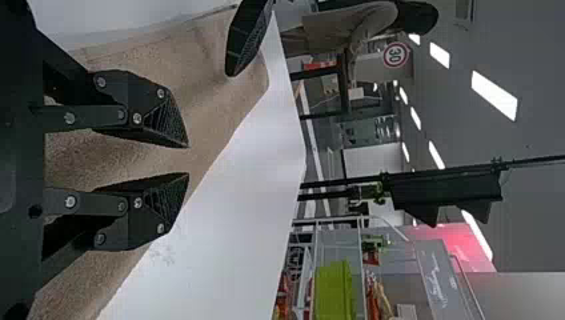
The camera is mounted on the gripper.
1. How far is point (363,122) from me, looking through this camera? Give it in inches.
Looks like 316.3 in.
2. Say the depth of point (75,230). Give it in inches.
It's about 4.8 in away.
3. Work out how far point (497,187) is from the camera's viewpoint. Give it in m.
Roughly 1.944 m from the viewpoint.
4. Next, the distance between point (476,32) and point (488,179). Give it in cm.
Around 283.1 cm, point to point.
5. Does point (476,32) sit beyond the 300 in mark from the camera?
Nope.
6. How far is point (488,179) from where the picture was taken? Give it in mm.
Depth: 1966 mm.
